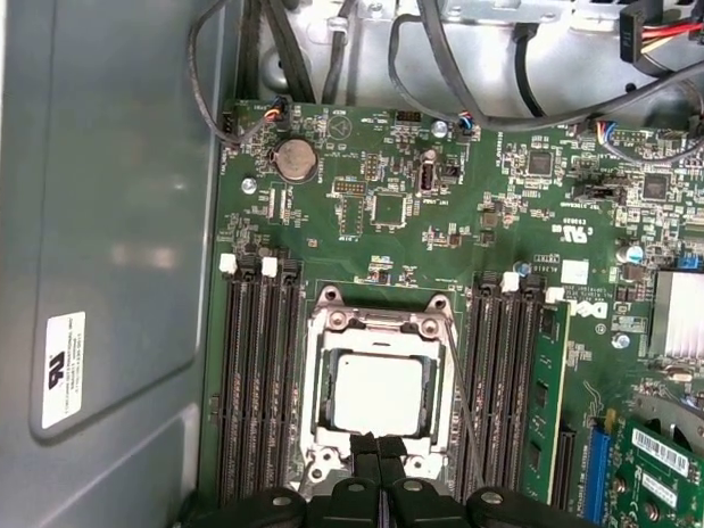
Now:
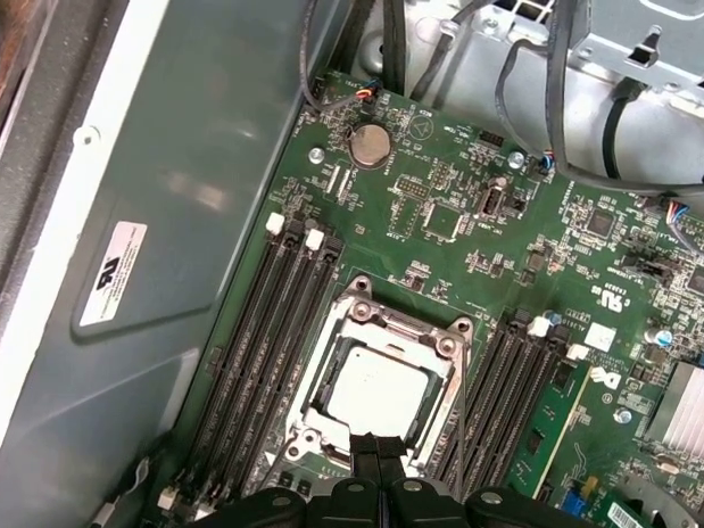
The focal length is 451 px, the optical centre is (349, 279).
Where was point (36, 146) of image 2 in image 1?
out of view
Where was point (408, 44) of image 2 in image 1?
[305, 52]
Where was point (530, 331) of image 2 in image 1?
[504, 289]
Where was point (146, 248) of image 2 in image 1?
[92, 332]
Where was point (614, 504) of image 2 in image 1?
[635, 430]
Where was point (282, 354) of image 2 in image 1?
[276, 384]
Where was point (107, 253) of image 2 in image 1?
[47, 352]
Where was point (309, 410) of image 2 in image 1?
[318, 429]
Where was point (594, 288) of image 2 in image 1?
[554, 227]
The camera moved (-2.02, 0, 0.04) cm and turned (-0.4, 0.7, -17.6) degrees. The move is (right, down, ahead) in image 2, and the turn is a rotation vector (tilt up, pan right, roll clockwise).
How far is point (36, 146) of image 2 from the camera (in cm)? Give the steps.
Same point in image 1: out of view, so can't triangulate
Depth ≈ 8.3 cm
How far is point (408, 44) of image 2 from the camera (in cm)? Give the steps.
Same point in image 1: (305, 52)
Lens distortion: small
Corrected for the turn = (305, 52) rotated by (0.4, -0.7, 17.6) degrees = (371, 44)
Parallax in x = 371 - 408 = -37 px
Pixels from centre = 371 - 349 = 22 px
Depth = (focal length * move right - pixels from centre * move ahead) / parallax = (451 * (-2.02) - 22 * 0.04) / (-37) = (-911.02 - 0.88) / (-37) = -911.9 / (-37) = 24.6 cm
